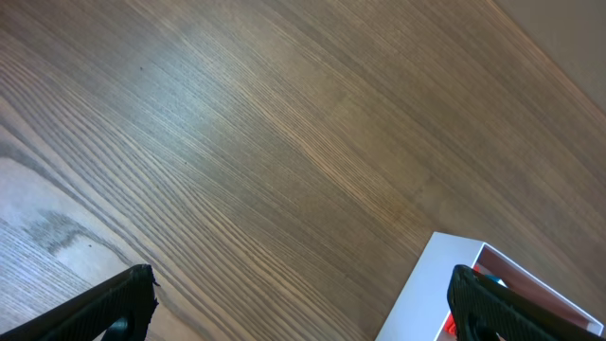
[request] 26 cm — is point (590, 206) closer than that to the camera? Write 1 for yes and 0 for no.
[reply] 0
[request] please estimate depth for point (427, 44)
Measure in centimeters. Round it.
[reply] 44 cm
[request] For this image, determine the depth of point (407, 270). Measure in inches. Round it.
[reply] 16 in
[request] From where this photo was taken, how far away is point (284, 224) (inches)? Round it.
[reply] 15 in
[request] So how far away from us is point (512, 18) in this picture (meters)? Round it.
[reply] 0.47 m
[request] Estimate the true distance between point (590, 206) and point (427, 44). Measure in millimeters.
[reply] 364 mm
